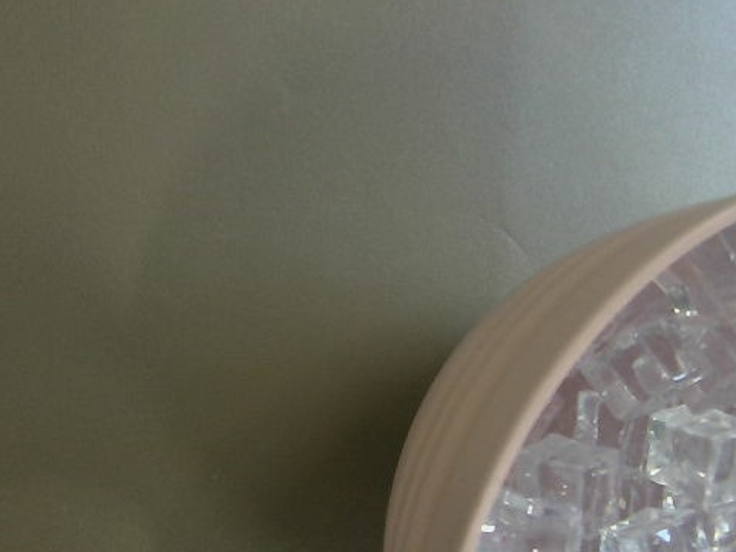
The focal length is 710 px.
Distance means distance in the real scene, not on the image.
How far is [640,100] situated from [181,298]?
18.4 cm

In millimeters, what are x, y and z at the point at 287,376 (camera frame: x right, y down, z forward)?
(-24, 30, 213)

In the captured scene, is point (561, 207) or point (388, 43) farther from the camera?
point (561, 207)

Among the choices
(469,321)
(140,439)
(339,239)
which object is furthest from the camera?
(469,321)

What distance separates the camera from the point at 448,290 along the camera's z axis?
9.32 inches

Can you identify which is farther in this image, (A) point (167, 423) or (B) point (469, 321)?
(B) point (469, 321)

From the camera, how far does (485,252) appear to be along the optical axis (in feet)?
0.795

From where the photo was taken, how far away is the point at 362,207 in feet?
0.725

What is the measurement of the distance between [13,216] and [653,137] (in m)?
0.223

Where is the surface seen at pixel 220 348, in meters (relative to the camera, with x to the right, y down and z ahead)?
(-0.042, 0.021, 0.203)

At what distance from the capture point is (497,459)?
13.4 cm

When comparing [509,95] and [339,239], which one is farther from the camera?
[509,95]

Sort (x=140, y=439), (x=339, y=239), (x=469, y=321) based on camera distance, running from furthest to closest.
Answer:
(x=469, y=321) > (x=339, y=239) > (x=140, y=439)

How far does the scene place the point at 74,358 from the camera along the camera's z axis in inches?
7.32

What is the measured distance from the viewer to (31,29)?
0.178m

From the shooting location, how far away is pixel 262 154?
0.206 meters

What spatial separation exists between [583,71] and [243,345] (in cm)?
15.5

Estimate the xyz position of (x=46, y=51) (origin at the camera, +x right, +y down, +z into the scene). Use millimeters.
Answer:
(-80, -56, 180)

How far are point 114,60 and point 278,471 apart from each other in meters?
0.123

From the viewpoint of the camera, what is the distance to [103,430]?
190 mm

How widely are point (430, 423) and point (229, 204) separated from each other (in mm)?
85

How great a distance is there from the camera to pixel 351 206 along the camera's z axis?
21.9cm

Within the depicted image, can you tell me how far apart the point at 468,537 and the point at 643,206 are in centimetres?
18.2
